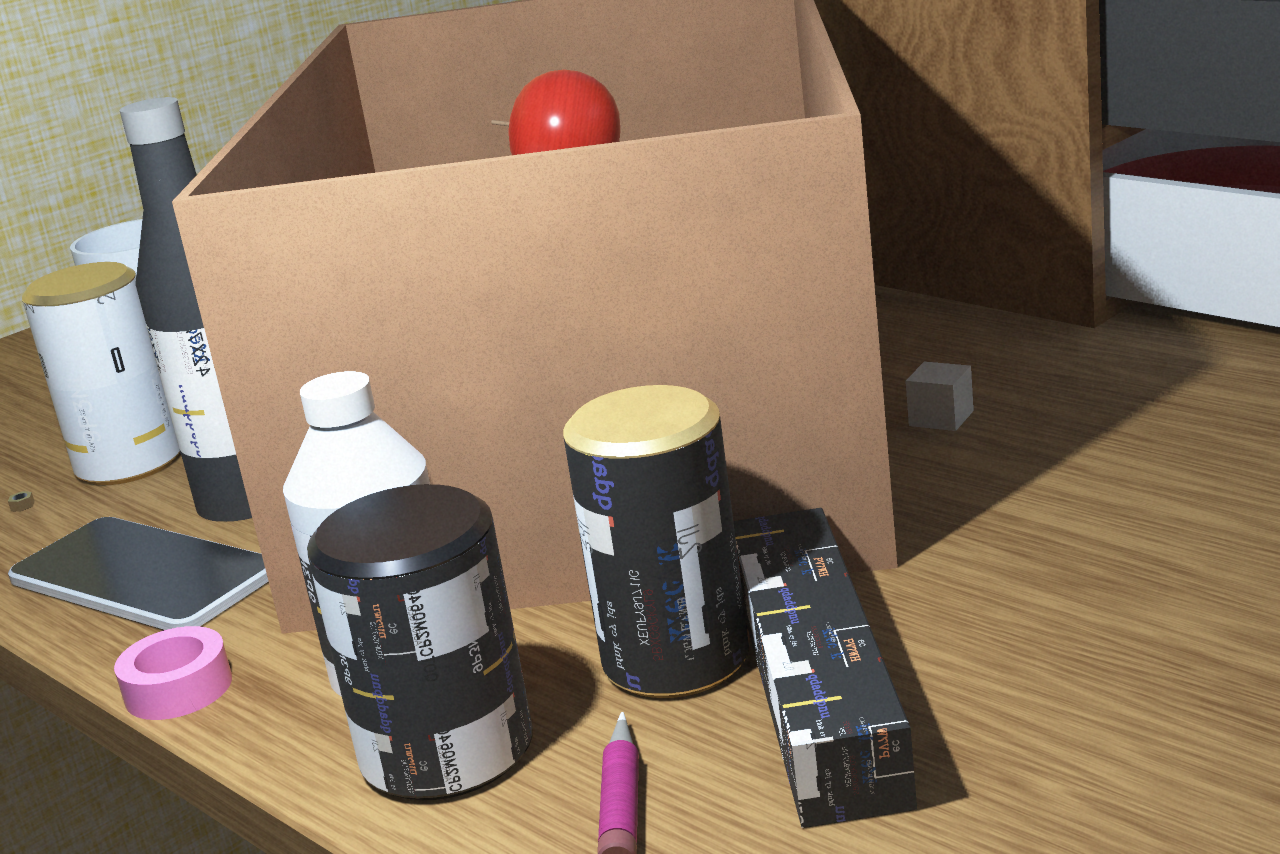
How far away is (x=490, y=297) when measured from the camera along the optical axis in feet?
2.48

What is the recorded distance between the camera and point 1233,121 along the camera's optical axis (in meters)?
0.95

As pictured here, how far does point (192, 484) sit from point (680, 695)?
36.3 cm

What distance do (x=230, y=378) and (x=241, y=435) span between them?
1.13 inches

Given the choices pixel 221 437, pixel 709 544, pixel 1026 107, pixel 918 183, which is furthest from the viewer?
pixel 918 183

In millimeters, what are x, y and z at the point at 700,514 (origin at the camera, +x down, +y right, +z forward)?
(36, 25, 698)

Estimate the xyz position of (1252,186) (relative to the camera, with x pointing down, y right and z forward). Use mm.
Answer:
(-168, 427, 1184)

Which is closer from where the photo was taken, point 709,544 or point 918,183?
point 709,544

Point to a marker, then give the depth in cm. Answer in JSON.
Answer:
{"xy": [619, 793], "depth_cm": 64.9}

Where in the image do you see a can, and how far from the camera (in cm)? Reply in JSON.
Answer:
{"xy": [422, 640], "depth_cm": 65.2}

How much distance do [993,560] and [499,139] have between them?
48.9 cm

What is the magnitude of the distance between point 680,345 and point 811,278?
66mm

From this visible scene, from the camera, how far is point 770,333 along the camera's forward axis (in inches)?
29.88

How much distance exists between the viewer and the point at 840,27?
3.609 feet

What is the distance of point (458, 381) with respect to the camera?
772mm

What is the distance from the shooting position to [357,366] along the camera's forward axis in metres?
0.77

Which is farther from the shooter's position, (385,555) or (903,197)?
(903,197)

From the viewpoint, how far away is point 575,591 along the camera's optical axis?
0.81 meters

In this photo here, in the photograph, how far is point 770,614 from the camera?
0.71 meters
